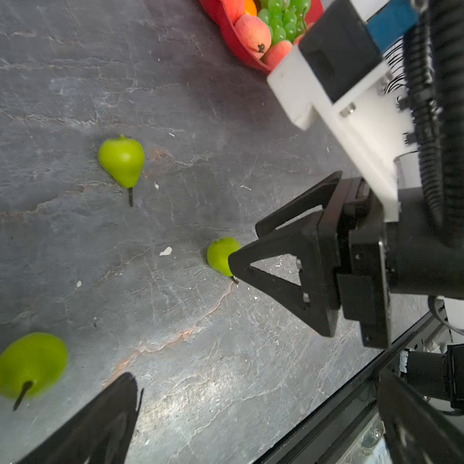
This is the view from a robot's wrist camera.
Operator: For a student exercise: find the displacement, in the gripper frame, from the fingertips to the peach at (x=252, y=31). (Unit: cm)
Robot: The move is 0.3 centimetres left, 14.7 centimetres up and 28.8 centimetres forward.
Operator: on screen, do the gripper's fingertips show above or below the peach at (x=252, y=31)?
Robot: The gripper's fingertips appear below the peach at (x=252, y=31) in the photo.
